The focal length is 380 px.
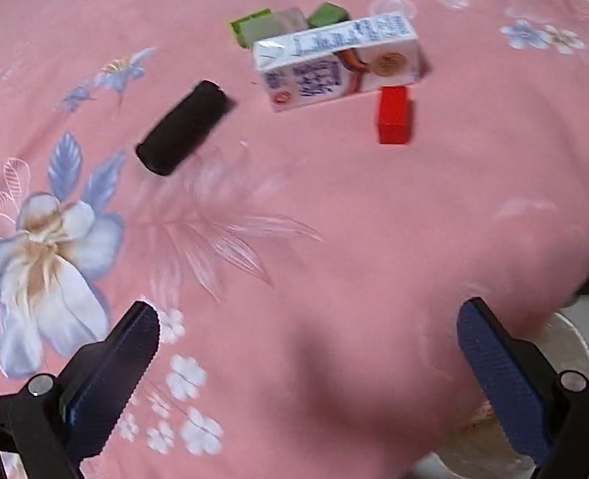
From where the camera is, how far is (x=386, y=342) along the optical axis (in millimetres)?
189

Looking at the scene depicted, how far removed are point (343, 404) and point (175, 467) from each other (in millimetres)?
116

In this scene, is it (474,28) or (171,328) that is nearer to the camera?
(171,328)

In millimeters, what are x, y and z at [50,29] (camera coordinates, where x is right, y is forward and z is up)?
(-444, 482, 357)

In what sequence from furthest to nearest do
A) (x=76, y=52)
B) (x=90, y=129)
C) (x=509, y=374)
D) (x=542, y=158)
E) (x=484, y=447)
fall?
1. (x=484, y=447)
2. (x=76, y=52)
3. (x=90, y=129)
4. (x=542, y=158)
5. (x=509, y=374)

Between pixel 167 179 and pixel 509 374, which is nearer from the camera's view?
pixel 509 374

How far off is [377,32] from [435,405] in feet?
0.809

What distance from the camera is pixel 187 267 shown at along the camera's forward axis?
243 mm

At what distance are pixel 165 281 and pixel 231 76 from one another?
7.47 inches

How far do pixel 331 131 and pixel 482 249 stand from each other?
0.438 ft

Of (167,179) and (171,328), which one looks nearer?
(171,328)

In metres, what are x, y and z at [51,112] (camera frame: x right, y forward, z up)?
(-0.287, 0.352, 0.139)

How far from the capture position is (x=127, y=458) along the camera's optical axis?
209mm

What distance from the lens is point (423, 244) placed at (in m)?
0.200

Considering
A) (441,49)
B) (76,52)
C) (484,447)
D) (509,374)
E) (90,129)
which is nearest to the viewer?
(509,374)

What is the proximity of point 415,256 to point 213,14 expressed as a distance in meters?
0.338

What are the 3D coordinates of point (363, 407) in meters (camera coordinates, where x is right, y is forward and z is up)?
(0.036, 0.185, -0.091)

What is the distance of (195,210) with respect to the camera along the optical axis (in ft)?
0.858

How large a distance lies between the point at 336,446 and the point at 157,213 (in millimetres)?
200

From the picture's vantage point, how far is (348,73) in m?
0.251

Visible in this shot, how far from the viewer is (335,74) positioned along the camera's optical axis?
251 mm

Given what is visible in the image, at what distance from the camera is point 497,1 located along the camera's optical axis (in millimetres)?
265

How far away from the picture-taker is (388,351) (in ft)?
0.615
